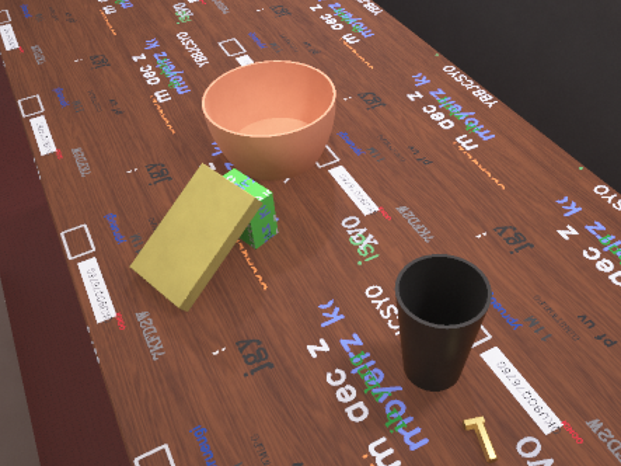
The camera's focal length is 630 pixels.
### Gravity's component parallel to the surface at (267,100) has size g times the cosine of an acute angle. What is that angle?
18°.

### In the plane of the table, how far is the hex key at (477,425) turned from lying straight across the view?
80°.

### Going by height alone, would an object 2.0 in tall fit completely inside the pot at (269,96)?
Yes.

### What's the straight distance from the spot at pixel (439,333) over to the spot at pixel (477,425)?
4.0 in.

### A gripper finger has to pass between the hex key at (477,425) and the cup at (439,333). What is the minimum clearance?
1.2 in.

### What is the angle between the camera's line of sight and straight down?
45°.

